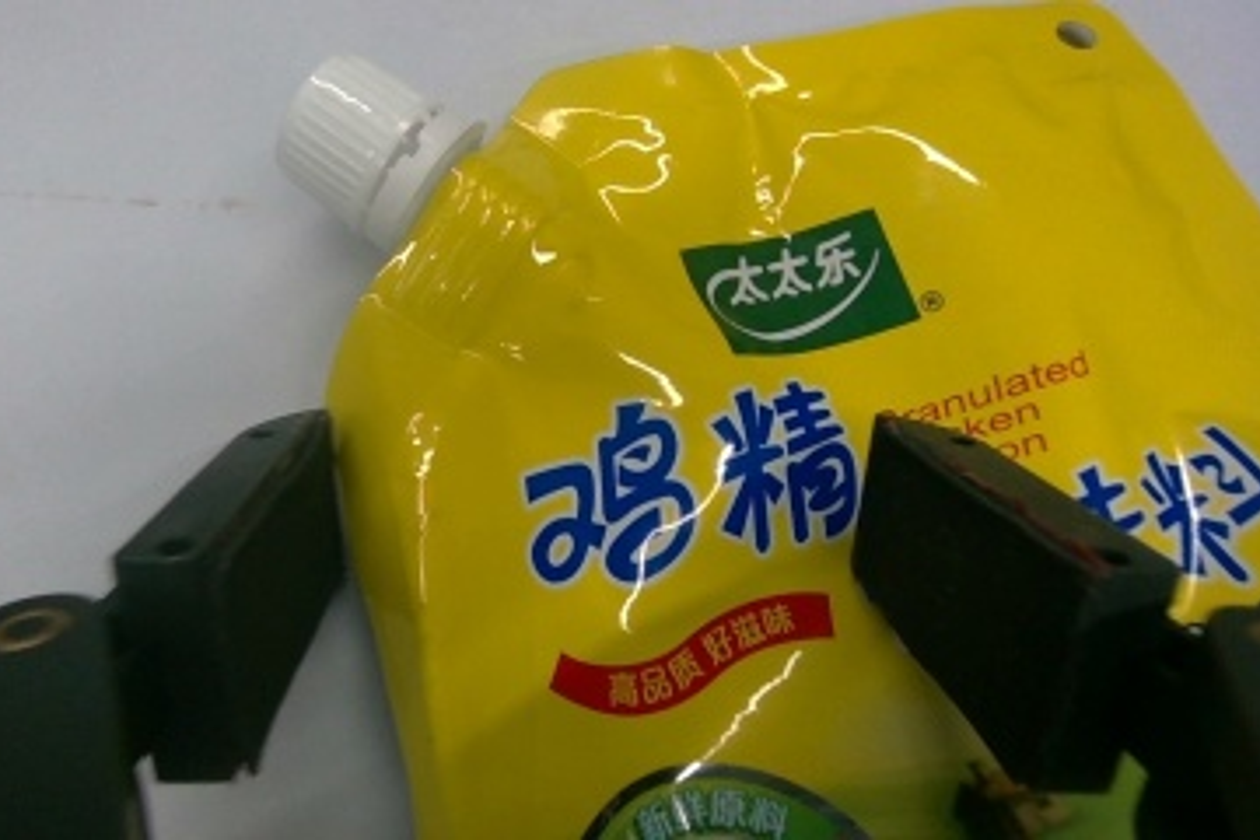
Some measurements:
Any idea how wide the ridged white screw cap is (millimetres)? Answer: 23 millimetres
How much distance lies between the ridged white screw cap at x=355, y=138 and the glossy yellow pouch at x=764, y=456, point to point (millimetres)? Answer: 70 millimetres
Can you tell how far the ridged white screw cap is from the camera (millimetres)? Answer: 101 millimetres
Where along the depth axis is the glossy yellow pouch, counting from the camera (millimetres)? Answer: 102 millimetres
